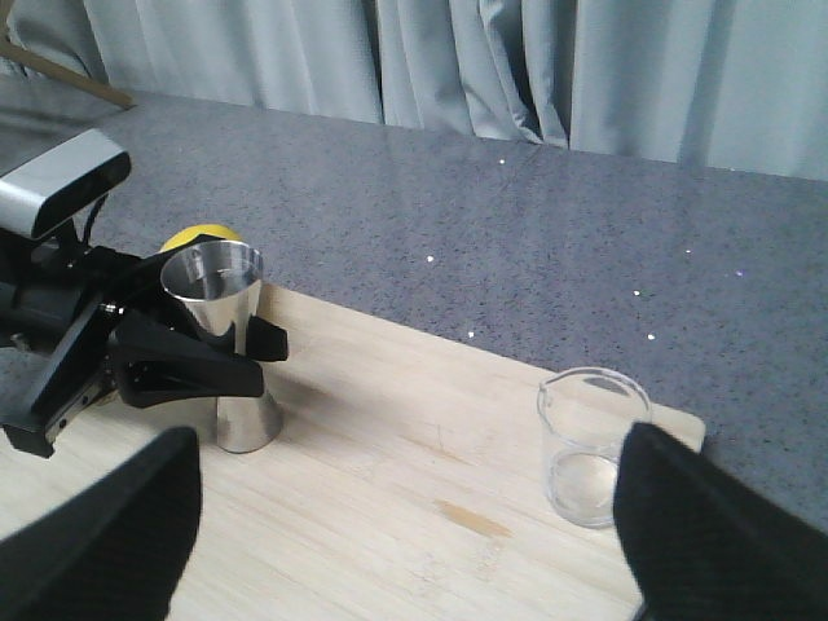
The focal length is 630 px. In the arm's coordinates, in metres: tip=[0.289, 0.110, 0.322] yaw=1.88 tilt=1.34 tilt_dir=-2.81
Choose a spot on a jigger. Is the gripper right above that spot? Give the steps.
Jigger: pixel (214, 277)
Going straight down, the gripper lands: below the image
Error right in the image ≈ -0.106 m
Error up in the image ≈ 0.189 m
Image right, in the arm's axes = (cos(yaw), sin(yaw)) = (cos(1.88), sin(1.88)) = (-0.304, 0.953)
Image up, in the arm's axes = (-sin(yaw), cos(yaw)) = (-0.953, -0.304)
Move = error right × image right + error up × image up = -0.106 × (-0.304, 0.953) + 0.189 × (-0.953, -0.304) = (-0.148, -0.158) m
New position = tip + move = (0.289, 0.110) + (-0.148, -0.158) = (0.141, -0.048) m
Length of the move = √((-0.148)² + (-0.158)²) = 0.216 m
Lined up (within 0.02 m)? 0.216 ≥ 0.02, so no
